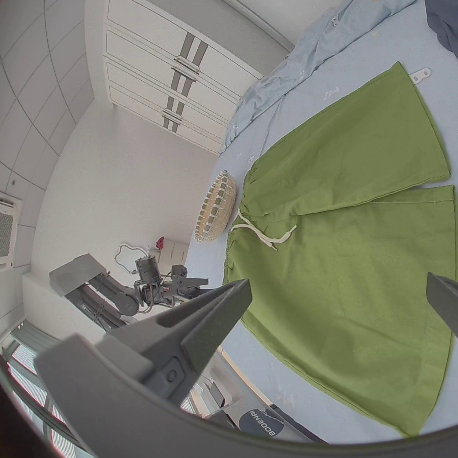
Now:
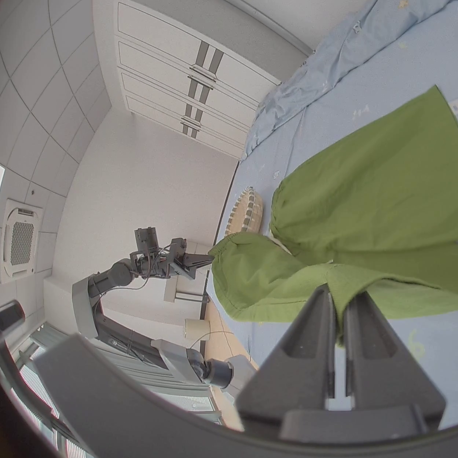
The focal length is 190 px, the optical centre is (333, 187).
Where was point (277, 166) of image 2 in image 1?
[252, 152]
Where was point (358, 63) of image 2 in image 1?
[334, 53]
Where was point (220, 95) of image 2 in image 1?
[202, 88]
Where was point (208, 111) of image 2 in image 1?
[190, 104]
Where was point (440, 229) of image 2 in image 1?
[397, 178]
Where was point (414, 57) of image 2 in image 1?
[383, 42]
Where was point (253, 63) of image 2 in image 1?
[237, 56]
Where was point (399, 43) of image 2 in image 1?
[372, 33]
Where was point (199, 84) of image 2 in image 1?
[182, 76]
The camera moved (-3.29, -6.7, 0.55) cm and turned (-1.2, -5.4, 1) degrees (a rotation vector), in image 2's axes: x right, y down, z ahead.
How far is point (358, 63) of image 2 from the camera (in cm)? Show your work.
Match in image 1: (334, 53)
Lens distortion: too large to triangulate
Depth by eye ≈ 53.0 cm
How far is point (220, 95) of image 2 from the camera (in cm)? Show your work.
Match in image 1: (202, 88)
Lens distortion: too large to triangulate
Depth by eye ≈ 138.8 cm
